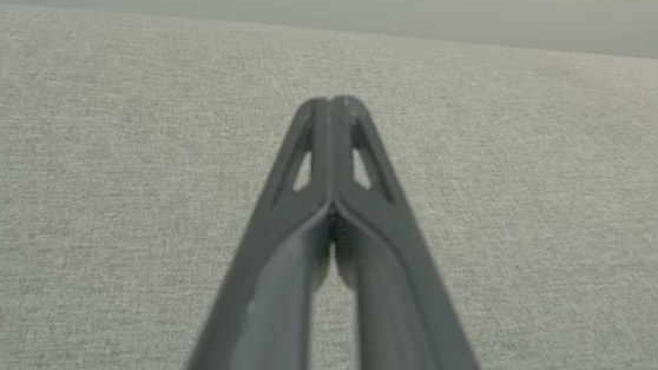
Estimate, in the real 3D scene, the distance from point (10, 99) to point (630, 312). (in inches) The distance is about 12.6 in.
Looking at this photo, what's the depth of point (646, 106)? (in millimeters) Approximately 446 mm.
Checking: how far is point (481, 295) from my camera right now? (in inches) The camera is 10.4 in from point (481, 295).
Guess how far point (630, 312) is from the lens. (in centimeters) Approximately 27.6 cm.
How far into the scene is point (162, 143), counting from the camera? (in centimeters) I'd say 29.0 cm.
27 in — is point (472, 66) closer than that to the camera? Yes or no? yes
